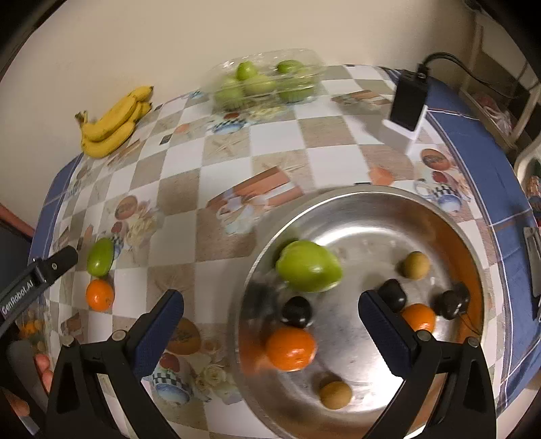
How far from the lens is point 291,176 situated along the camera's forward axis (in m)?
0.223

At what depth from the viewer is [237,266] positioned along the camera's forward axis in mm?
195

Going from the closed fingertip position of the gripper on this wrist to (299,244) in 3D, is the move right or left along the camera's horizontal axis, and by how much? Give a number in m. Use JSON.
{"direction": "right", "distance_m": 0.022}

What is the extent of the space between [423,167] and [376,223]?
121mm

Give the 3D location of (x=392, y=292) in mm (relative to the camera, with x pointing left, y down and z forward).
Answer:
(-98, 48, 139)

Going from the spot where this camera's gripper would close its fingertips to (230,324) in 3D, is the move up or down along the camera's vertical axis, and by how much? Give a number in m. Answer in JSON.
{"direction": "down", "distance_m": 0.033}

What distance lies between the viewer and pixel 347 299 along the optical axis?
0.542ft

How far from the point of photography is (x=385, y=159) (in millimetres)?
213

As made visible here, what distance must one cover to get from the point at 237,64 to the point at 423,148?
0.344 m

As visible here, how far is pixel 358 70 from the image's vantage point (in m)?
0.301

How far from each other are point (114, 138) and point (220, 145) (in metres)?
0.284

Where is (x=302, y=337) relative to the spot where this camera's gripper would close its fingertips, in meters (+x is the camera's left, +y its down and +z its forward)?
(-0.023, 0.042, 0.009)

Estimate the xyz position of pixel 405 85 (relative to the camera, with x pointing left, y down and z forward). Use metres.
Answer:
(-0.144, -0.156, 0.142)

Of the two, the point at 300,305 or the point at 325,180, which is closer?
the point at 300,305

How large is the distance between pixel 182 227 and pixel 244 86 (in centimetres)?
21.7

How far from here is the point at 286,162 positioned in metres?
0.231

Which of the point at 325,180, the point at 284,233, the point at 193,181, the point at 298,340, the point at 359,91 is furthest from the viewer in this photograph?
the point at 359,91

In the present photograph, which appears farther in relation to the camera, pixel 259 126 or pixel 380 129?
pixel 259 126

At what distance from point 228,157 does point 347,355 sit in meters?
0.256

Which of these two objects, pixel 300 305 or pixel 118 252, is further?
pixel 118 252

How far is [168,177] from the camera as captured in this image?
25.7 cm

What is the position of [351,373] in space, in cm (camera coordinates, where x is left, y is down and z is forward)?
(-7.1, 12.2, 13.9)

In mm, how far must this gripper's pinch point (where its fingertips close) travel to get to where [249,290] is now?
32

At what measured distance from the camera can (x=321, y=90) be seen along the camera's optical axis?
0.928 feet

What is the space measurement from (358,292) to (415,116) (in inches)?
8.17

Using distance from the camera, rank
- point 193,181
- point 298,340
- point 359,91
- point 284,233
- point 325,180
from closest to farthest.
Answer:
point 298,340, point 284,233, point 325,180, point 193,181, point 359,91

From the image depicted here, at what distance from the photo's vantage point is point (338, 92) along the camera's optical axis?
0.903 ft
